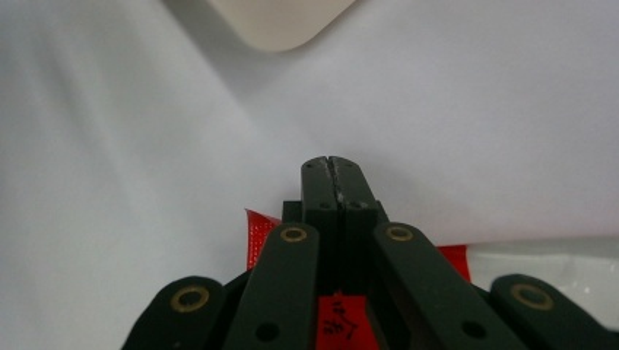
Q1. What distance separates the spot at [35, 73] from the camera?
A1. It's roughly 192 millimeters from the lens.

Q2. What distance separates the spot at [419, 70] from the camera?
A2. It's roughly 116 millimeters from the lens.

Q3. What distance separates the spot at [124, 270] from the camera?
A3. It's roughly 132 millimeters from the lens.

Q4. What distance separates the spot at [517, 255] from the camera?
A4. It's roughly 91 millimeters from the lens.

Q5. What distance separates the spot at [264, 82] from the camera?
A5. It's roughly 136 millimeters from the lens.

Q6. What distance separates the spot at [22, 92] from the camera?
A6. It's roughly 191 millimeters from the lens.

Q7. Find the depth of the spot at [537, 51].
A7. Close to 106 millimeters.

